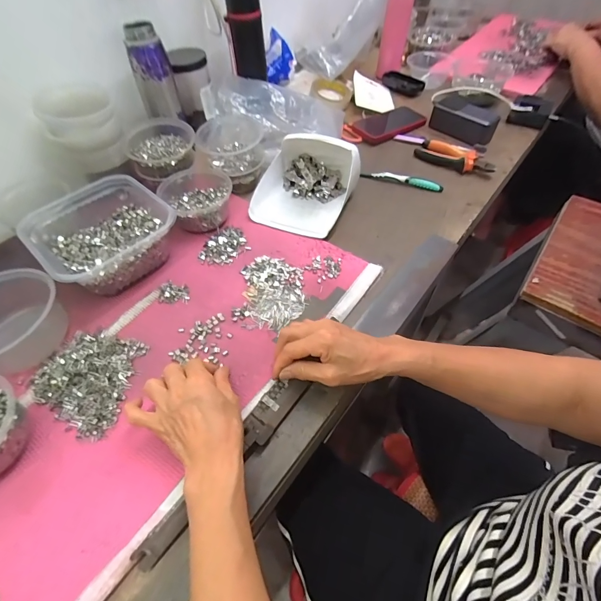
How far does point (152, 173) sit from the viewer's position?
0.568 metres

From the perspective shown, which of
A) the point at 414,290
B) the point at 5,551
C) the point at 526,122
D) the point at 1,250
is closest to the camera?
the point at 5,551

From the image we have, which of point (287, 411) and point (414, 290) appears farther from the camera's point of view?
point (414, 290)

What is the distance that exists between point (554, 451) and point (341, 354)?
1.557 feet

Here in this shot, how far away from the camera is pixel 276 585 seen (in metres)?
0.837

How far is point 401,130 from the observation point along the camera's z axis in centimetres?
71.4

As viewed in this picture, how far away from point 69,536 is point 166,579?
0.100m

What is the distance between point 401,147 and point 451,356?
514 mm

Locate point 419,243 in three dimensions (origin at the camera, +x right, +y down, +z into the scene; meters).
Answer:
(0.191, -0.092, 0.542)

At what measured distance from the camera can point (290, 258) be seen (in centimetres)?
52.0

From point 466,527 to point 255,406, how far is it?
0.277 metres

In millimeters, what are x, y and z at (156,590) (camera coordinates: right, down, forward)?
(-128, 259, 302)

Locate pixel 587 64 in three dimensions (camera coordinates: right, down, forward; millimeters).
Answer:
(766, -630, 905)

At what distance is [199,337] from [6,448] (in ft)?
0.698

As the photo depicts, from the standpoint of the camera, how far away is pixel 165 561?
312 millimetres

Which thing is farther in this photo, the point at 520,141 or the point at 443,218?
the point at 520,141

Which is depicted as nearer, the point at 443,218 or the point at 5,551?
the point at 5,551

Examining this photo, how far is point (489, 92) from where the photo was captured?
77.0 cm

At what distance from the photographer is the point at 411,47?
3.170 ft

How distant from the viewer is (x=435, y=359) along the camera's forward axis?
359mm

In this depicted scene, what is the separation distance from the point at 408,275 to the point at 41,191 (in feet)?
2.045

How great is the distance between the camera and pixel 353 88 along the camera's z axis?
84.2cm

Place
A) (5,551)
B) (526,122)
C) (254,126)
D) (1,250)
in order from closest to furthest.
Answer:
(5,551) → (1,250) → (254,126) → (526,122)
